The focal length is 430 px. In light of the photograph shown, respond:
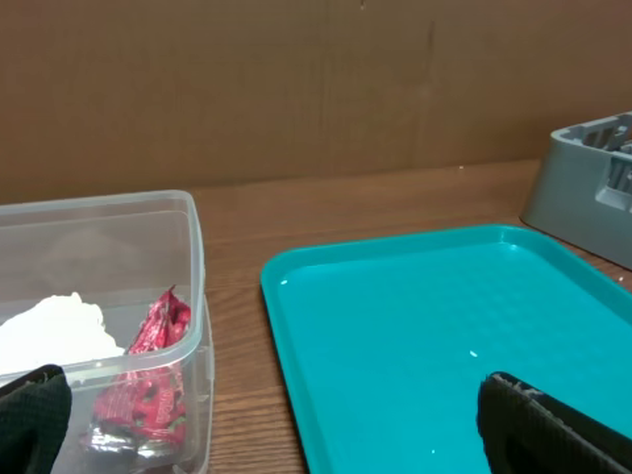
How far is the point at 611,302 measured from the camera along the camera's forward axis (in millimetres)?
384

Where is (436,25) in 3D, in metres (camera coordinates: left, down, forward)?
(-0.154, -0.274, 0.568)

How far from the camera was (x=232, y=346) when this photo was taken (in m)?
0.332

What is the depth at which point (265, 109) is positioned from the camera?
0.566 meters

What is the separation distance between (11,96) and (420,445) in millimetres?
570

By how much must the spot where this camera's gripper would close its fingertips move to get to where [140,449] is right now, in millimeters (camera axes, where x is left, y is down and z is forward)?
(83, 79, 123)

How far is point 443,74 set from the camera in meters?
0.603

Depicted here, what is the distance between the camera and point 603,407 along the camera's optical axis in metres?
0.295

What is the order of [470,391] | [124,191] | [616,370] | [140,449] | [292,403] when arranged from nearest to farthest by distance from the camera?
[140,449]
[292,403]
[470,391]
[616,370]
[124,191]

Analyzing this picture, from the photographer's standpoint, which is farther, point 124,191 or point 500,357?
point 124,191

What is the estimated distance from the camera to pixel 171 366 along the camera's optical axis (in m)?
0.183

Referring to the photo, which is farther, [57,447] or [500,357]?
[500,357]

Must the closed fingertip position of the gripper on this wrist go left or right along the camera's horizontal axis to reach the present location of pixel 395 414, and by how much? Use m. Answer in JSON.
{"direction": "right", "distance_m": 0.061}

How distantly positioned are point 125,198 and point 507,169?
1.843ft

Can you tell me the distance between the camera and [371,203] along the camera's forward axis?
56.3 centimetres

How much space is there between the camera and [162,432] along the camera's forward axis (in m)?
0.215

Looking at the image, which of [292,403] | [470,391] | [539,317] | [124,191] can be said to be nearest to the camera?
[292,403]

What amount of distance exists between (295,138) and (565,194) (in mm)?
329

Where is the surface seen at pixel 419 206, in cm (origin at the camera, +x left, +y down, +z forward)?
(-12.9, -3.9, 55.8)

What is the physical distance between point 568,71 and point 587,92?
2.13 inches

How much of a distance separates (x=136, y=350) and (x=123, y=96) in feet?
1.187

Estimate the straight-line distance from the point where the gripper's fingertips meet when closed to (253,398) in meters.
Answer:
0.214

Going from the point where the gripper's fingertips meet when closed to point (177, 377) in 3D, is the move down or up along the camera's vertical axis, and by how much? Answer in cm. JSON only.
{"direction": "down", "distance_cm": 3.0}

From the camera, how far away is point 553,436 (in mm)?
75

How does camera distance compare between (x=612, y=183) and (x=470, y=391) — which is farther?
(x=612, y=183)

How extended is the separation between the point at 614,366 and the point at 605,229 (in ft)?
0.587

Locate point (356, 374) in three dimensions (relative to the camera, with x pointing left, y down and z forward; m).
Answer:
(-0.028, 0.099, 0.310)
